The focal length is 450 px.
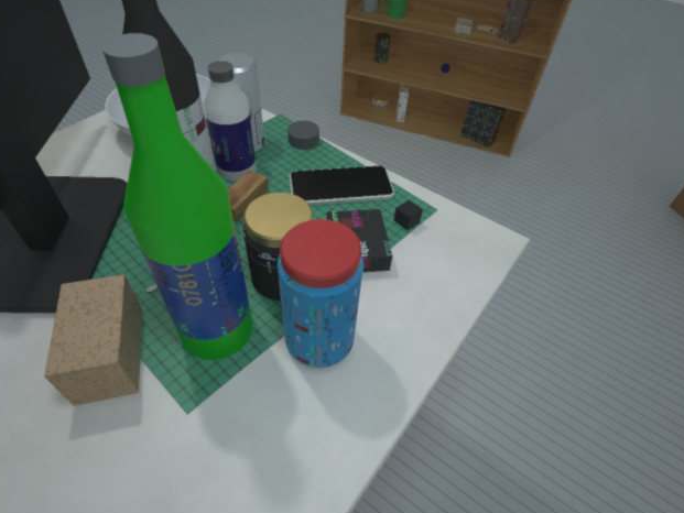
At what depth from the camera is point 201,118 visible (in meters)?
0.52

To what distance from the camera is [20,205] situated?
1.568 feet

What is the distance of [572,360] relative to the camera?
1444mm

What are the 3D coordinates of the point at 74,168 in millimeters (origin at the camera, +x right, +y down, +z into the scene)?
(-384, -126, 649)

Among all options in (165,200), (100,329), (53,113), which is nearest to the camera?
(165,200)

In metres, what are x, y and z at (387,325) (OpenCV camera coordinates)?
(0.050, 0.076, 0.499)

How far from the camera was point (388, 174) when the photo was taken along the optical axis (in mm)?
658

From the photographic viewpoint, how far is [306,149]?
27.52 inches

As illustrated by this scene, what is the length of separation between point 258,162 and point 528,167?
1.76 metres

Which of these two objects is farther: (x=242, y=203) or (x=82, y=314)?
(x=242, y=203)

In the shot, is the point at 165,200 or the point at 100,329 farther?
the point at 100,329

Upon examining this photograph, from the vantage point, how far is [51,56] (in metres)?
0.57

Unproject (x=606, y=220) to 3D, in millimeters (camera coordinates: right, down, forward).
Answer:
(1103, -149, 1885)

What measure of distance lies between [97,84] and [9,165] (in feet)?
7.66

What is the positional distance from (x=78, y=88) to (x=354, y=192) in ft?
1.35

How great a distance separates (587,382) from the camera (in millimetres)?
1396

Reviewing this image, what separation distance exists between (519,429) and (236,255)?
1.19 meters

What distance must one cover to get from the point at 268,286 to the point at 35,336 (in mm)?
245

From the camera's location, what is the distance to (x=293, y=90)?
245.9cm

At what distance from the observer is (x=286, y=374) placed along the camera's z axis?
0.46 meters

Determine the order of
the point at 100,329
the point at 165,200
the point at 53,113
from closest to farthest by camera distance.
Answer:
the point at 165,200 → the point at 100,329 → the point at 53,113

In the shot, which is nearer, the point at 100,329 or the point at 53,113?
the point at 100,329

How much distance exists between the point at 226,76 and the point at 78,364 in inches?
14.09
